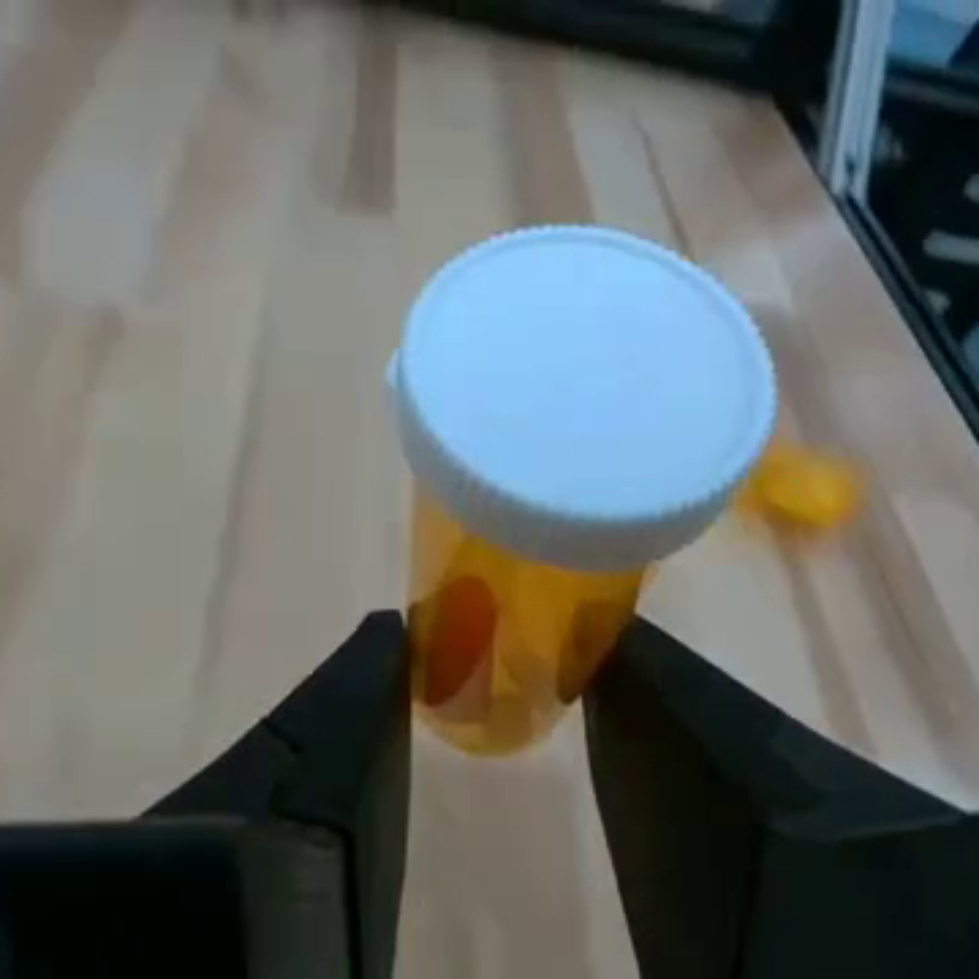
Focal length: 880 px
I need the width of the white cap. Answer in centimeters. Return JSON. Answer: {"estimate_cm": 2.4}
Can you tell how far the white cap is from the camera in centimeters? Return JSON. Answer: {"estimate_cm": 5.9}
